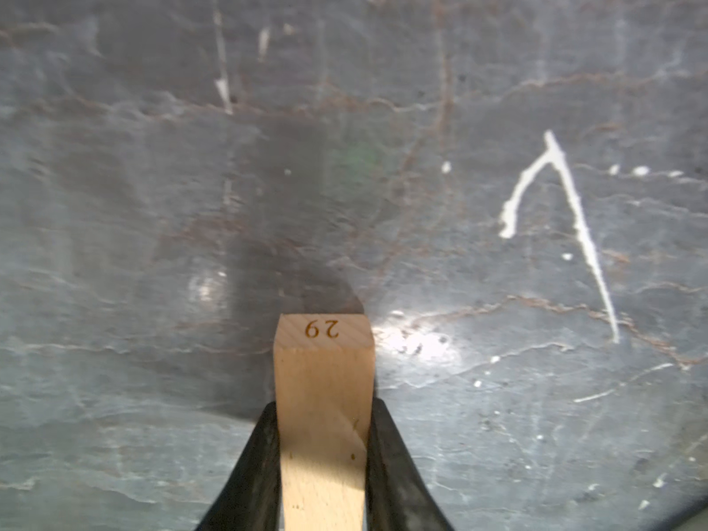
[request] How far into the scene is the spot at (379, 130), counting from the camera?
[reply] 6.8 cm
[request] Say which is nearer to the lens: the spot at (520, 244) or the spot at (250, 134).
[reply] the spot at (250, 134)
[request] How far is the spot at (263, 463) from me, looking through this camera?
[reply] 7.0 cm
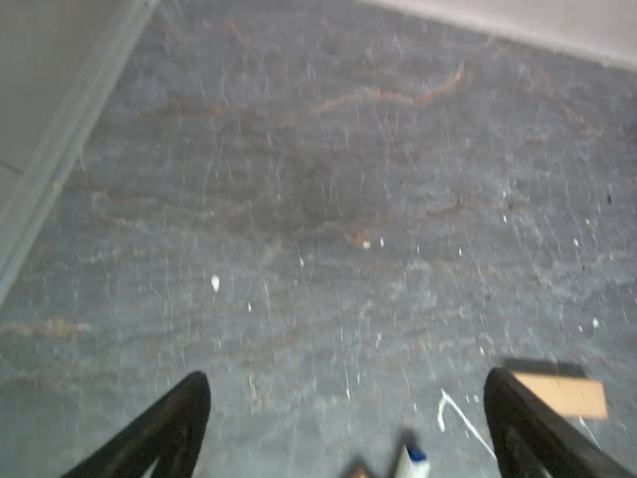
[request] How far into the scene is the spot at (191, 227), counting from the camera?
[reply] 25.7 cm
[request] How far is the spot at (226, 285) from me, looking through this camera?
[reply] 24.4 cm
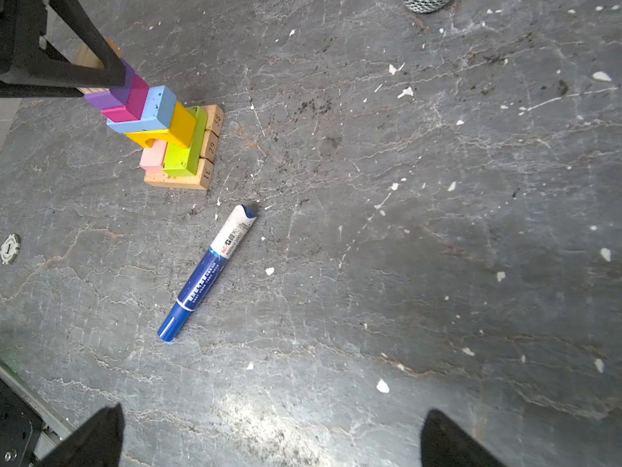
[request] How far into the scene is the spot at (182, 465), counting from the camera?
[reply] 23.0 cm
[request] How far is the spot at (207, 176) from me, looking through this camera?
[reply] 28.9 cm
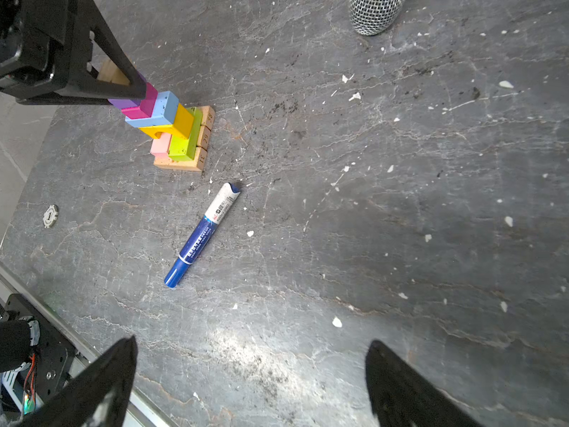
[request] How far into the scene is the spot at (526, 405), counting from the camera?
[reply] 17.3 cm
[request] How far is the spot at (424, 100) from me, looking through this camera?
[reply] 23.3 cm
